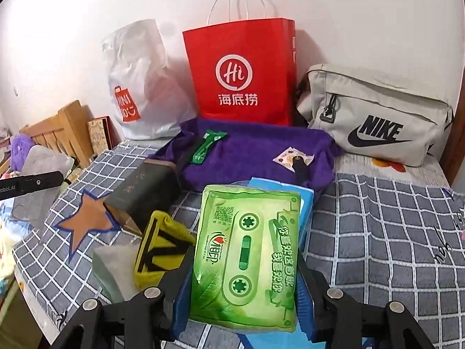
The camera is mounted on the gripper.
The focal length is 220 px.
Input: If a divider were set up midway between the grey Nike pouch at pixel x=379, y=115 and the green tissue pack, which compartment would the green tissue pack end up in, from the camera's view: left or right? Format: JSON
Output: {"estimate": "left"}
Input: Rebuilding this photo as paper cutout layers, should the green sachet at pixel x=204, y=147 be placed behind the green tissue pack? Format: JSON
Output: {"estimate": "yes"}
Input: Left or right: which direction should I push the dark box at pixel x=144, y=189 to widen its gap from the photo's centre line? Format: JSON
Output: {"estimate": "left"}
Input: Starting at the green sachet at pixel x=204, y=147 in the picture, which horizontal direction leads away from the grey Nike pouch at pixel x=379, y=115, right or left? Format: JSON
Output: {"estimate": "left"}
